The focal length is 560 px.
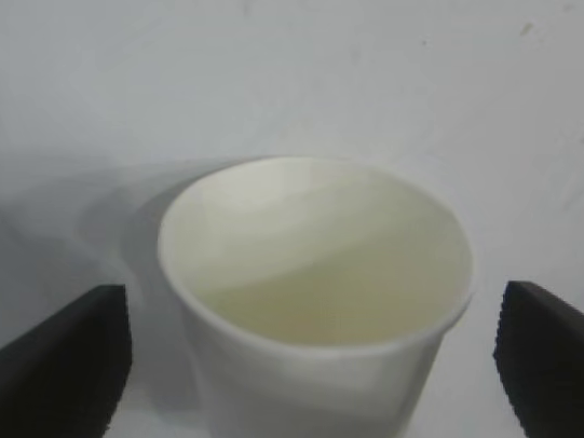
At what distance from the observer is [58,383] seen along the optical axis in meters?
0.09

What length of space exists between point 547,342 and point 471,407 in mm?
133

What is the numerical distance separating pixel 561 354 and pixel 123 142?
0.14 m

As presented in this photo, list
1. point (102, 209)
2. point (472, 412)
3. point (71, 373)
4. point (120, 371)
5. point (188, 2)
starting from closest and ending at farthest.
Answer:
point (71, 373) → point (120, 371) → point (188, 2) → point (102, 209) → point (472, 412)

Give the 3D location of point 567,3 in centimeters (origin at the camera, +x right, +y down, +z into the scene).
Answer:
(8.2, -6.4, 16.0)

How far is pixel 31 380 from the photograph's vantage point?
0.09m

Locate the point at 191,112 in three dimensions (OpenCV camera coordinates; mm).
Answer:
(-31, -33, 172)

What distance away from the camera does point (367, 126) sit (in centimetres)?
17.6

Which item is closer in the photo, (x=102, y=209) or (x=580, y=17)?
(x=580, y=17)

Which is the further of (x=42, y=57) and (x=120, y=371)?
(x=42, y=57)

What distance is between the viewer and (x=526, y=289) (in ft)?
0.37

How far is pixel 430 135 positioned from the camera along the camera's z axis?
17.7 centimetres

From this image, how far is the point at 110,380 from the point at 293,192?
3.09 inches

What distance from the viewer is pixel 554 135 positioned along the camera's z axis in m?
0.17

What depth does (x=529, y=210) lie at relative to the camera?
0.19 meters

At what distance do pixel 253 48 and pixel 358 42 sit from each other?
3.2cm

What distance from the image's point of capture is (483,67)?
0.550 feet

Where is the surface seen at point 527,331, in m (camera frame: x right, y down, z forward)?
(0.045, 0.022, 0.107)

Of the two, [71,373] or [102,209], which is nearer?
[71,373]

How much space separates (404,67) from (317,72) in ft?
0.09

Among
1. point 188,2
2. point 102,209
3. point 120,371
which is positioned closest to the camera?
point 120,371

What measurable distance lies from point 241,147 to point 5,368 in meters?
0.10

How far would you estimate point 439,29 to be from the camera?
16.4cm
